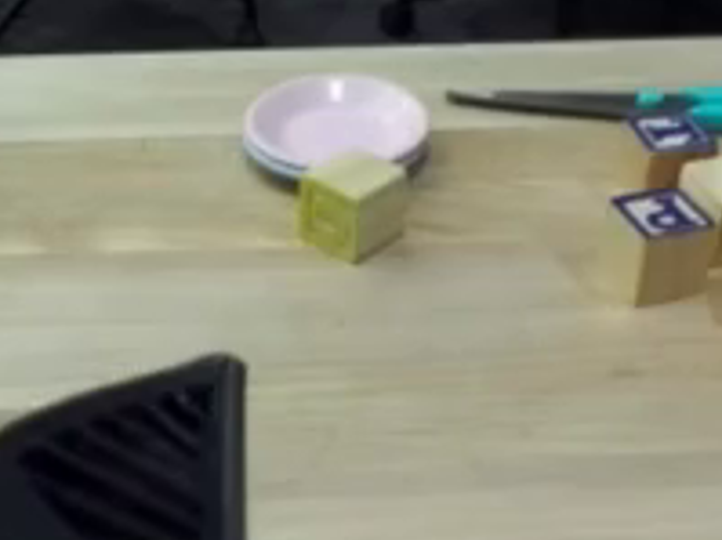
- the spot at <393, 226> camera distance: 525mm
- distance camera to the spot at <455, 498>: 416mm
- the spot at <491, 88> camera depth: 638mm
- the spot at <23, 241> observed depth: 522mm
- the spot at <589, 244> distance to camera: 534mm
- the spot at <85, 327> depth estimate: 479mm
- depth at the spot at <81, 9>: 2620mm
